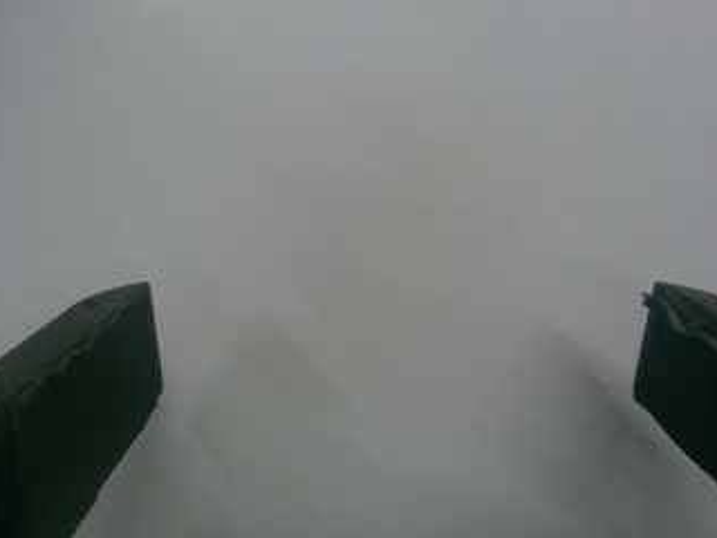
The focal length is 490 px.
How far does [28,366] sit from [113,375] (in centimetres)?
1.4

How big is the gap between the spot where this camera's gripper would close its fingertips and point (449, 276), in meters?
0.02

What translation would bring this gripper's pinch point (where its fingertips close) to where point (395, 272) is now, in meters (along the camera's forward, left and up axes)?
(0.003, -0.001, 0.008)

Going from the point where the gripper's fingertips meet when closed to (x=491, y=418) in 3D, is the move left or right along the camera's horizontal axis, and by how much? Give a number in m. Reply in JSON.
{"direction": "right", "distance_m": 0.020}

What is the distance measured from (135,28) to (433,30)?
0.10 metres

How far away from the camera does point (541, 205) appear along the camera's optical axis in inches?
4.89

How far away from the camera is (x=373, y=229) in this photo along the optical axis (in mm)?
121

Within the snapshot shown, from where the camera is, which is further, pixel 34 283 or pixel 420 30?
pixel 420 30

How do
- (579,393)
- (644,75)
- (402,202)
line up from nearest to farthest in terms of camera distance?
(579,393)
(402,202)
(644,75)

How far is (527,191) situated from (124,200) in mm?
104

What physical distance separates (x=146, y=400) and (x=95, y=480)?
0.053 feet

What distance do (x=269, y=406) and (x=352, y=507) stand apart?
0.03 metres

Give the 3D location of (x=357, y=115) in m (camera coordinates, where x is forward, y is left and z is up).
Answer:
(0.138, 0.000, 0.044)

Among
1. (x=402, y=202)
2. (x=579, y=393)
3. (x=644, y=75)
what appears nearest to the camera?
(x=579, y=393)

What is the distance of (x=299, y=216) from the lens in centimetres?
12.3

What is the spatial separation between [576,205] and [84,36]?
0.16 meters

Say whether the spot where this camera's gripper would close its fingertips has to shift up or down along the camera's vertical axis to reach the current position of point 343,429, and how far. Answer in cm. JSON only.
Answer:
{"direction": "down", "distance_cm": 2.5}

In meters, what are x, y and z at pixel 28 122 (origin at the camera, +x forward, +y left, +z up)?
(0.137, 0.095, 0.042)

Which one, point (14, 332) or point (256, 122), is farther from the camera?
point (256, 122)

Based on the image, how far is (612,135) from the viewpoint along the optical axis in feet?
0.44

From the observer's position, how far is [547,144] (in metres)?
0.13

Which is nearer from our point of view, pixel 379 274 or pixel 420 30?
pixel 379 274

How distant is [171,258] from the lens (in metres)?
0.12

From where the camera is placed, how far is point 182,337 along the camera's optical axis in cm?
10.8

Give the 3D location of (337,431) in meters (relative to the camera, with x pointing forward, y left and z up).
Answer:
(0.100, 0.004, -0.034)

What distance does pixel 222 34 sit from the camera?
6.10 inches

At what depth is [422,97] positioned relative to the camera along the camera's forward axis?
0.465 feet
